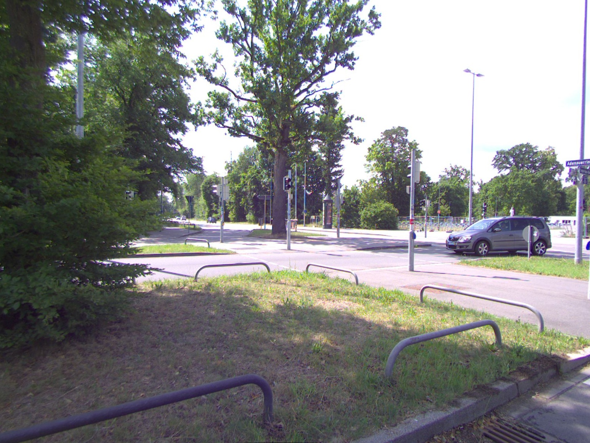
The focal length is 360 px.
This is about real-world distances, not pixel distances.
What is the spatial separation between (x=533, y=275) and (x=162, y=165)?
31.0 m

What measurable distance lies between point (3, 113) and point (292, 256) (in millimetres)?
10198

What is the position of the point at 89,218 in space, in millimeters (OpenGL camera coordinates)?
(-2089, 28, -3613)

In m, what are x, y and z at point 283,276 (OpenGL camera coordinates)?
(-0.28, -1.21, -8.34)

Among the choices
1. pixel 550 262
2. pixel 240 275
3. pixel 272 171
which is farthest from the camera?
pixel 272 171

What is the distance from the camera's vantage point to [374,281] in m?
8.34

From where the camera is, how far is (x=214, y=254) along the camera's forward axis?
42.2 ft

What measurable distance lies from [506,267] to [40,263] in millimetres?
11918

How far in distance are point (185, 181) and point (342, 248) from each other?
22636 mm

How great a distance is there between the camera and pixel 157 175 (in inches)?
1171

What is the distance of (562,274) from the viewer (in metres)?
10.0

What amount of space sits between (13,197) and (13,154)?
1.51ft

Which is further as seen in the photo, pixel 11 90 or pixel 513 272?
pixel 513 272

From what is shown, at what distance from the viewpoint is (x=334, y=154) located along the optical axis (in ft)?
221

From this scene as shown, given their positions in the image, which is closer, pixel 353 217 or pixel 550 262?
pixel 550 262

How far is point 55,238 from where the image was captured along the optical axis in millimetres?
4020

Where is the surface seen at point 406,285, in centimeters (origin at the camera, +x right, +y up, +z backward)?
(245, -135, -808)

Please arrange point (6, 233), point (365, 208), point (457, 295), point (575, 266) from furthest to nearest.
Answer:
point (365, 208)
point (575, 266)
point (457, 295)
point (6, 233)

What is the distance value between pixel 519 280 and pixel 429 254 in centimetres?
631

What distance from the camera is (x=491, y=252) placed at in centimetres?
1606

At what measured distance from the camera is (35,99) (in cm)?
403

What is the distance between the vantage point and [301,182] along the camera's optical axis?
7733 centimetres

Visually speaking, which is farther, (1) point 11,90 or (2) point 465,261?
(2) point 465,261
